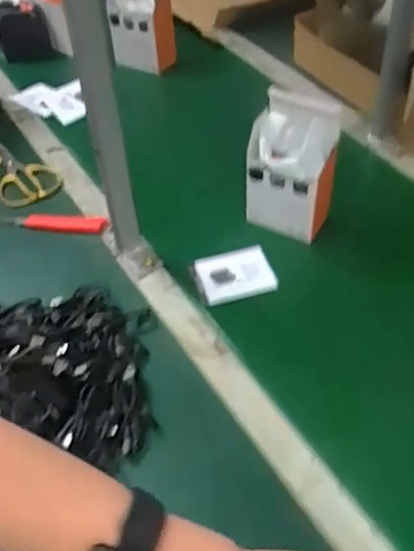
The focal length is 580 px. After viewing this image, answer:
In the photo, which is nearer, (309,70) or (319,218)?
(319,218)

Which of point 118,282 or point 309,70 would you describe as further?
point 309,70

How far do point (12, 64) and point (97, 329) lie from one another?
0.758 m

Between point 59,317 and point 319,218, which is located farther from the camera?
point 319,218

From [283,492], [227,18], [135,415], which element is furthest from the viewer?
[227,18]

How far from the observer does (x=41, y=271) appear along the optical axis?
0.759 metres

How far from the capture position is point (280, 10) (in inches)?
47.48

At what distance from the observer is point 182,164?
5.938 feet

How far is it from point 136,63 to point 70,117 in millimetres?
194

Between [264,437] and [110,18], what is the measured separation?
83.0 cm

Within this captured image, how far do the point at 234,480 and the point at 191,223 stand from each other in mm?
1518

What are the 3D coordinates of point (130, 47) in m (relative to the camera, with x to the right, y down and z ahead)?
(-0.143, -0.429, 1.107)

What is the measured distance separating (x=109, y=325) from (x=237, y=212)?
1375 mm

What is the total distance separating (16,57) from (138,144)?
0.536 metres

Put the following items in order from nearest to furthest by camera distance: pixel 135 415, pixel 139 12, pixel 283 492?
pixel 283 492 → pixel 135 415 → pixel 139 12

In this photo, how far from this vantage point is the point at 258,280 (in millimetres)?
734

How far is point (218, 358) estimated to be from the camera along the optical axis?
652 millimetres

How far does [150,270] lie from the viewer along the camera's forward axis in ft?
2.455

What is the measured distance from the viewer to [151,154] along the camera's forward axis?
175.4 cm

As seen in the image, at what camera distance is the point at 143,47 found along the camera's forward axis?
1099 millimetres

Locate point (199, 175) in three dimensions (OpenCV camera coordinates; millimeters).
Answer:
(-23, -317, 1864)

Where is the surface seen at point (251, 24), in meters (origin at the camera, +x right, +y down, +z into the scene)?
(0.094, -0.529, 1.229)

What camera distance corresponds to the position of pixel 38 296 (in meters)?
0.725
